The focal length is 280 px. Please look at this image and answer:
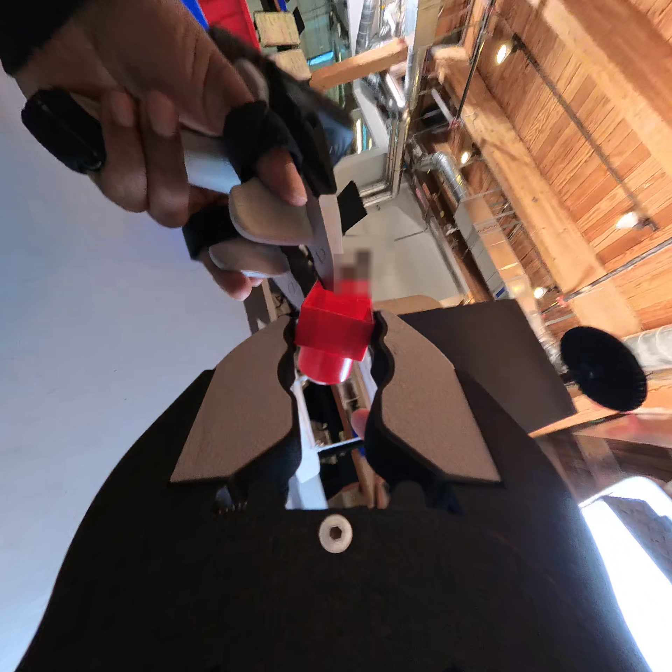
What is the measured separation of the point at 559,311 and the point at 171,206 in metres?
4.052

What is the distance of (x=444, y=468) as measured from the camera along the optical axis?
0.064m

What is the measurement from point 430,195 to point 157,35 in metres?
5.015

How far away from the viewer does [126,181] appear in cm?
12.5

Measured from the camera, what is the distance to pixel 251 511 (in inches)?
2.16

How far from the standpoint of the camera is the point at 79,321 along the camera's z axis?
6.41 inches

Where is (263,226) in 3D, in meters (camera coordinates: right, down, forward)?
(-0.034, -0.052, 0.134)

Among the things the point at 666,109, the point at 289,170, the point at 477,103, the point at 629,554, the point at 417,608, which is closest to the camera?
the point at 417,608

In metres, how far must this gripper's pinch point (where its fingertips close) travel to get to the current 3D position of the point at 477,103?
4.646

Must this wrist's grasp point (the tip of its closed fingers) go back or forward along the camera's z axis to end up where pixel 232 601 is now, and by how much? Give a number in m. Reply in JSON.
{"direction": "back", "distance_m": 0.102}

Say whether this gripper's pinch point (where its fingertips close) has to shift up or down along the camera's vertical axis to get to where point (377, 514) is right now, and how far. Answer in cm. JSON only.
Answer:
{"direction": "down", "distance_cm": 4.2}

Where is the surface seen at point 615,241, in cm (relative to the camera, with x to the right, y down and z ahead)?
(255.5, -86.1, 257.4)

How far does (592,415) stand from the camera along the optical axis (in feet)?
7.948

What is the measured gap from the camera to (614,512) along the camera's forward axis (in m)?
0.326

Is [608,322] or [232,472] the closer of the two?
[232,472]

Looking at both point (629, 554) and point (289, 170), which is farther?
point (629, 554)

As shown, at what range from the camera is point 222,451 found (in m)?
0.067

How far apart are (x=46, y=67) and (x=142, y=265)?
5.44 inches

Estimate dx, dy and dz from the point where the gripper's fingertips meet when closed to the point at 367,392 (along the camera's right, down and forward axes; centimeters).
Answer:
(5.5, 10.5, 34.1)

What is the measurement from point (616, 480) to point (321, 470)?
376.4cm

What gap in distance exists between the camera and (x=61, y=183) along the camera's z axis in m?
0.181

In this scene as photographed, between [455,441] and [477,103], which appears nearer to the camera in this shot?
[455,441]

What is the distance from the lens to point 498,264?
3110mm

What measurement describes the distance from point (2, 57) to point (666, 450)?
14.019 ft

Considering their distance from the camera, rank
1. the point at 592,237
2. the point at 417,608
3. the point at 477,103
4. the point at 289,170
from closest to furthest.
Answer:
the point at 417,608, the point at 289,170, the point at 592,237, the point at 477,103

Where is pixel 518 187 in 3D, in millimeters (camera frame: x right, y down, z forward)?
(1991, -1624, 3082)

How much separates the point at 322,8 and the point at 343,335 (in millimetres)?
7061
